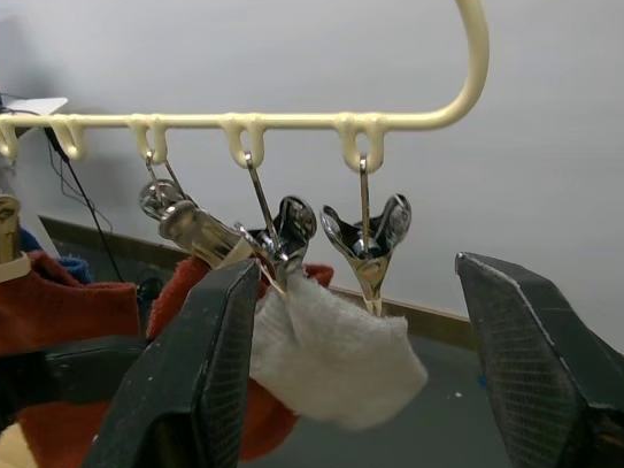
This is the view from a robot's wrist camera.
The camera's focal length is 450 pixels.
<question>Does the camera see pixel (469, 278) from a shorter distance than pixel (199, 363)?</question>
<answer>nope</answer>
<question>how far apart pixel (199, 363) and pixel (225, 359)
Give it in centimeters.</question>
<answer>about 0.8 cm</answer>
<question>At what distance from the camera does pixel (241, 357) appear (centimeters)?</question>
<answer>about 8.4 cm</answer>
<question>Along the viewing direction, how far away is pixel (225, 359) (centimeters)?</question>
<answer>about 7.3 cm</answer>
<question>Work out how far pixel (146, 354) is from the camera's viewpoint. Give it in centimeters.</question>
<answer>about 7.0 cm</answer>
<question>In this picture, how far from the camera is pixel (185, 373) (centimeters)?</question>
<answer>about 6.5 cm</answer>
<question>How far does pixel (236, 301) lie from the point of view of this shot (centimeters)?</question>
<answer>about 8.2 cm</answer>
